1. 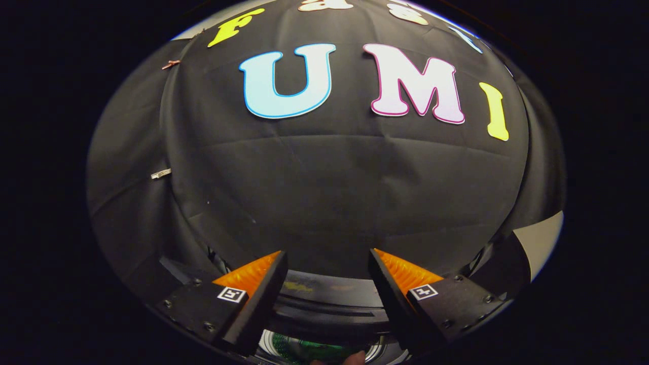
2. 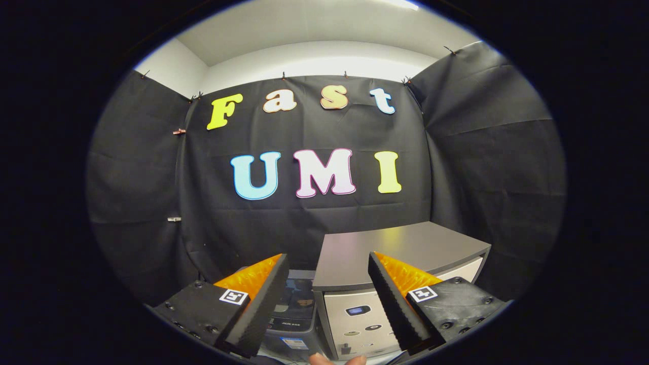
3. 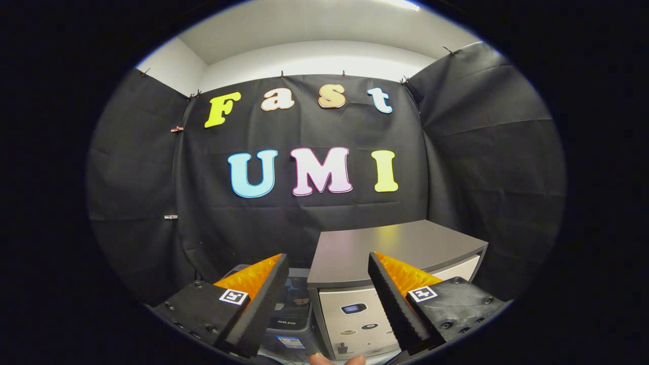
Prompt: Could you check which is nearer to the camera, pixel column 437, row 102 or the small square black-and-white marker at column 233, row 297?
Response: small square black-and-white marker at column 233, row 297

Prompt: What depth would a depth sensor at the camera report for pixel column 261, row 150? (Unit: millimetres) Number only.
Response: 822

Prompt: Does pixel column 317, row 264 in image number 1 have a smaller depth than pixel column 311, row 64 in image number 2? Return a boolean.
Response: True

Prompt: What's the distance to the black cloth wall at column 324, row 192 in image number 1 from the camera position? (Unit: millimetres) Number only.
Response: 448

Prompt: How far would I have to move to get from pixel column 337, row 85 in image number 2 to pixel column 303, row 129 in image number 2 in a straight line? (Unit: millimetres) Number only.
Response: 453

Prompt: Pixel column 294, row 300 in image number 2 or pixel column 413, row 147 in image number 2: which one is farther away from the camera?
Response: pixel column 413, row 147 in image number 2

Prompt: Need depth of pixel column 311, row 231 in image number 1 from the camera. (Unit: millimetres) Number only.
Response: 501

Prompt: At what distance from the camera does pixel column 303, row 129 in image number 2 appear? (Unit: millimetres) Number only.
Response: 860

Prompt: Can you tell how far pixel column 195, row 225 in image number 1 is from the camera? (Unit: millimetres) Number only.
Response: 560

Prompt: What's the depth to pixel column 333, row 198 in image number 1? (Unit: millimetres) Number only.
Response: 453

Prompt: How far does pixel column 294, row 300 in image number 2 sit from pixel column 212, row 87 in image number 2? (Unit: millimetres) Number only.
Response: 1795

